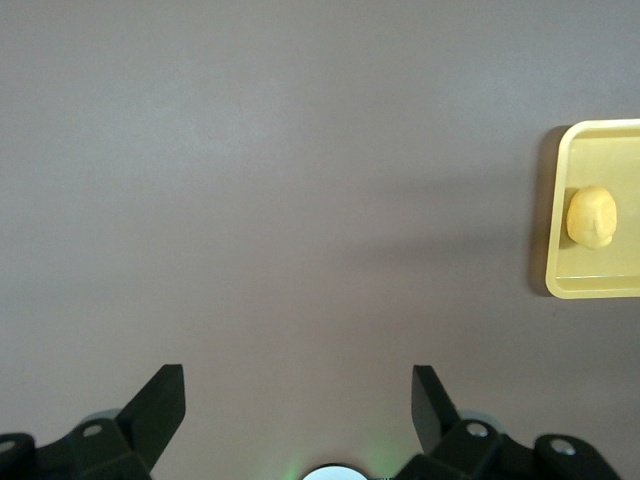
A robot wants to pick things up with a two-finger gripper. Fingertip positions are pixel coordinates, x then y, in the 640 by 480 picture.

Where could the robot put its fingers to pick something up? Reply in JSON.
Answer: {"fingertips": [[557, 206], [618, 208]]}

